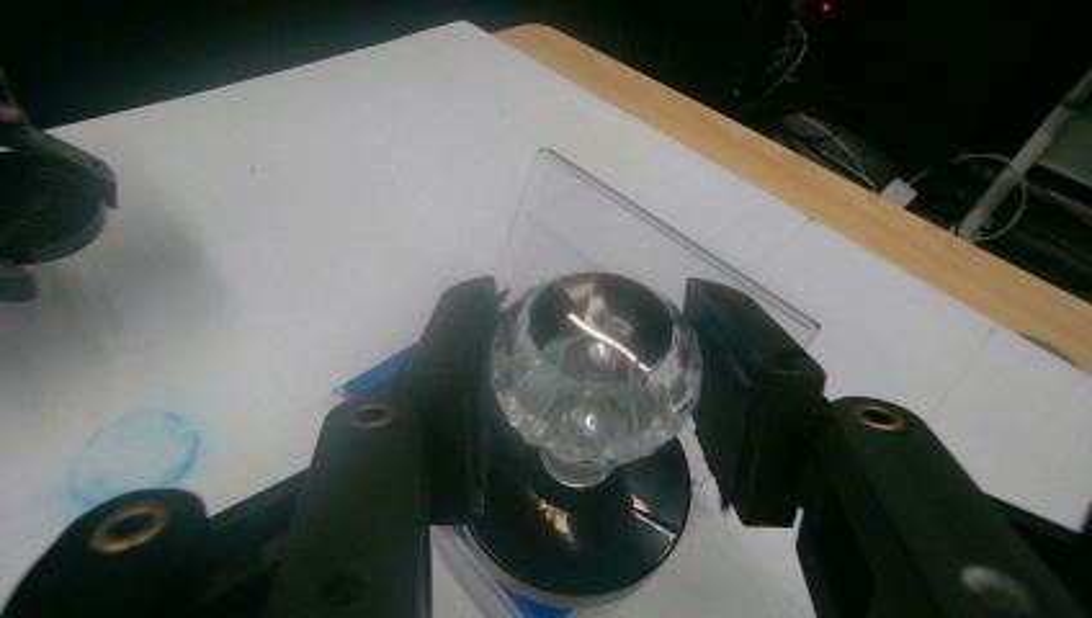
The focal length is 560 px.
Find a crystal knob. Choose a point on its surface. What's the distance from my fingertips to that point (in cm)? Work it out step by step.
Where the fingertips would meet: pixel (588, 351), depth ≈ 11.2 cm
Crystal knob: pixel (596, 356), depth ≈ 8.5 cm
Forward = object depth - fingertip depth = 8.5 - 11.2 = -2.7 cm
Right of the fingertips ≈ -0.1 cm
Down from the fingertips ≈ -0.1 cm
Straight-line distance = sqrt(forward^2 + right^2 + down^2) = sqrt((-2.7)^2 + (-0.1)^2 + (-0.1)^2) = 2.7 cm
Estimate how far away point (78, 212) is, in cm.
23.5
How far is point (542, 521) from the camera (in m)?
0.11
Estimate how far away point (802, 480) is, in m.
0.08
